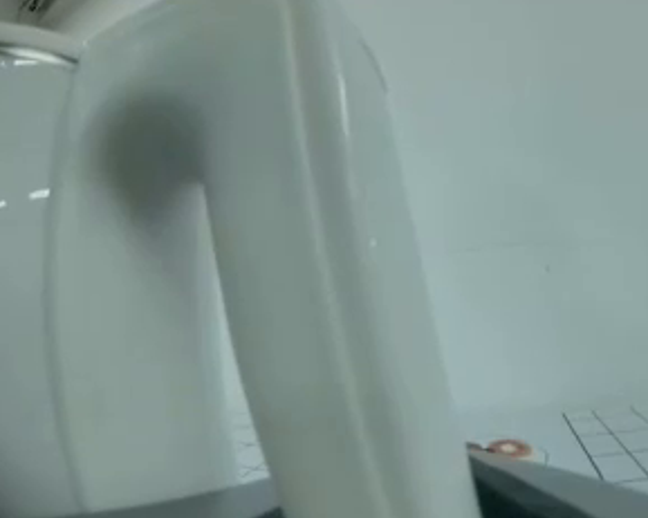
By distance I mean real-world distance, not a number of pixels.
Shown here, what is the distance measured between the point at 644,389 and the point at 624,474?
0.251 metres

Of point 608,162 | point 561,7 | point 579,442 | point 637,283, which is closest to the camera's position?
point 579,442

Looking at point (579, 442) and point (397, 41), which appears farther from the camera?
point (397, 41)

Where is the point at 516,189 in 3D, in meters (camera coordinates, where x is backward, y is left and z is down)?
(-0.509, -0.324, -0.126)

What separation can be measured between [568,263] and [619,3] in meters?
0.611

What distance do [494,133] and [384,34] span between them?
1.152 feet

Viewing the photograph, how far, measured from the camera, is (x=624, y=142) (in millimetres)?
428

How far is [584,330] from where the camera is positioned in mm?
426

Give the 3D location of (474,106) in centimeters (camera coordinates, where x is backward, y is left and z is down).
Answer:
(-56.3, -26.8, -29.4)

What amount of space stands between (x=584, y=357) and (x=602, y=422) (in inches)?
4.42

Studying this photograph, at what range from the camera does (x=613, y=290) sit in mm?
412

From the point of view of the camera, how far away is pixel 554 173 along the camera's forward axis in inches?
18.97

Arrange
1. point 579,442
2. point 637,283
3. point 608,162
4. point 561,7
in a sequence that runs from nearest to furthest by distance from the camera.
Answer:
point 579,442 < point 637,283 < point 608,162 < point 561,7

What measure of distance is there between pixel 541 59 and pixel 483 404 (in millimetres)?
665

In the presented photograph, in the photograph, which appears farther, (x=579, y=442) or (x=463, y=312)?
(x=463, y=312)

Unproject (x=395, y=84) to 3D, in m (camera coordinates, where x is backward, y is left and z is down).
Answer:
(-0.642, -0.132, -0.360)

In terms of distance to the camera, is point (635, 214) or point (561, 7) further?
point (561, 7)

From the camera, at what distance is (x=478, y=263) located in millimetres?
523

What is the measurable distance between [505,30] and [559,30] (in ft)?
0.369

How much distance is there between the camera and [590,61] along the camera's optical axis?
0.469 m

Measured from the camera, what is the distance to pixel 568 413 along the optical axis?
40.6 centimetres

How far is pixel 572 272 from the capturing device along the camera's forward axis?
44.8 centimetres

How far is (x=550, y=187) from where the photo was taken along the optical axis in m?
0.483
